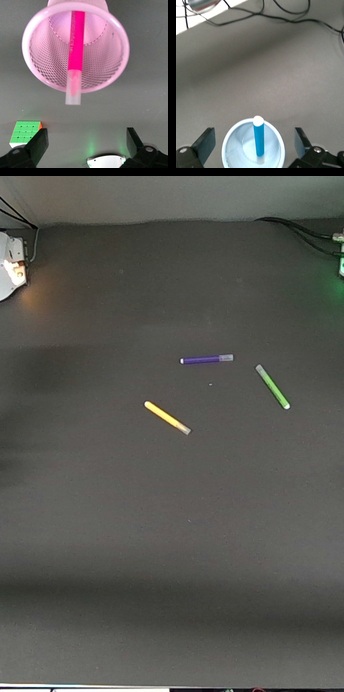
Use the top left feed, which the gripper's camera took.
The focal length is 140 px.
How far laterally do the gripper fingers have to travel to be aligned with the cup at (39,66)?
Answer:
left: 0.044 m
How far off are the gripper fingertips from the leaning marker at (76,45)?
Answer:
0.106 m
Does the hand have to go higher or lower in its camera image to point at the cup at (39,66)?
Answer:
up
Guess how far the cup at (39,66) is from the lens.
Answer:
0.128 m
